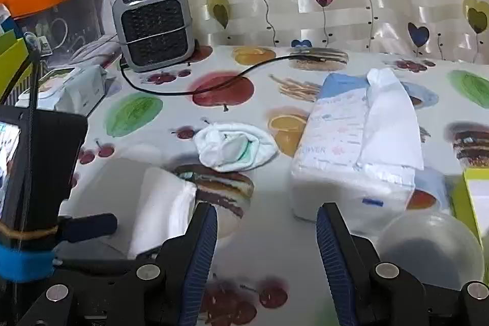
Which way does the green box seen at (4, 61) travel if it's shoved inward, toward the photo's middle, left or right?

right

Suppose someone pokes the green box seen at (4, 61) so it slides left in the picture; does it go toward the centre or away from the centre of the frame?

away from the centre

